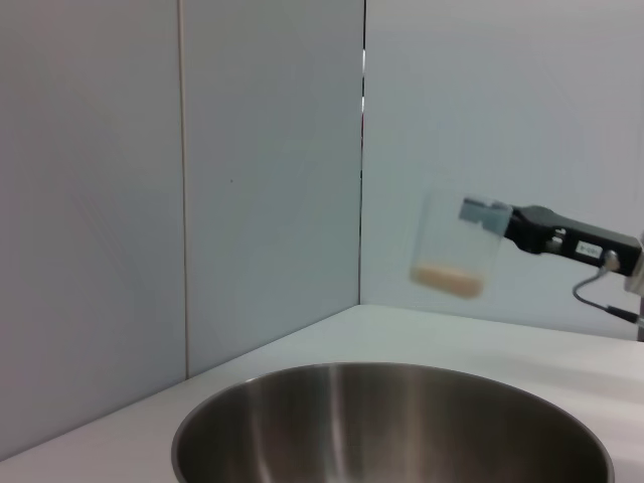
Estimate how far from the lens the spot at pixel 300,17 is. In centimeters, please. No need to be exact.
78 cm
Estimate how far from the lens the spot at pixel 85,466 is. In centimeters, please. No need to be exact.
46 cm
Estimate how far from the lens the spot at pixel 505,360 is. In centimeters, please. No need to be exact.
72 cm
